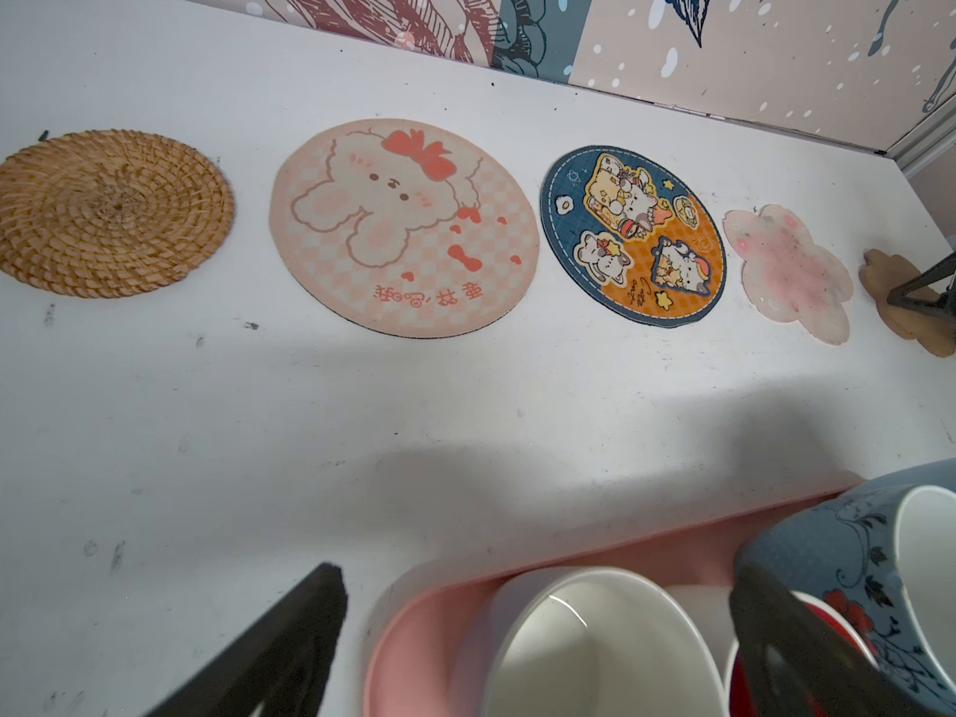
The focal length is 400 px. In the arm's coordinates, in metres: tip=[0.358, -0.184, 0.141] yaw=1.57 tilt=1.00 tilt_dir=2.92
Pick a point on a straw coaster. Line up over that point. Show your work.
Straw coaster: at (101, 213)
Going straight down, the gripper lands at: (456, 580)
Offset right in the image ~ -0.206 m
Offset up in the image ~ 0.165 m
Image right, in the arm's axes = (cos(yaw), sin(yaw)) = (cos(1.57), sin(1.57)) = (0.001, 1.000)
Image up, in the arm's axes = (-sin(yaw), cos(yaw)) = (-1.000, 0.001)
Move = offset right * image right + offset up * image up = -0.206 * (0.001, 1.000) + 0.165 * (-1.000, 0.001) = (-0.165, -0.206) m
New position = tip + move = (0.358, -0.184) + (-0.165, -0.206) = (0.193, -0.390) m
Distance to move = sqrt((-0.165)**2 + (-0.206)**2) = 0.264 m
Lined up before the move (within 0.02 m)? 0.264 >= 0.02, so no
